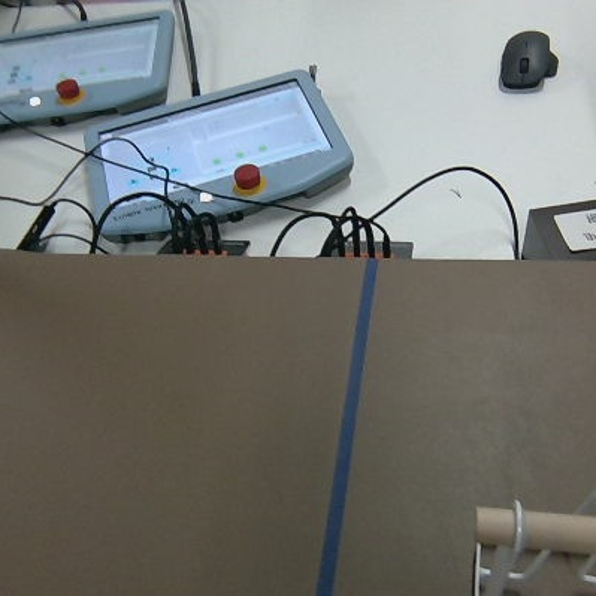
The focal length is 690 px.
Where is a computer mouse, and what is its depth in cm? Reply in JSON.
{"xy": [531, 60], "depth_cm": 87.0}
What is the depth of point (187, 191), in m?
0.769
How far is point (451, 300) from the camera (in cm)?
54.4
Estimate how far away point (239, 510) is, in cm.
45.4
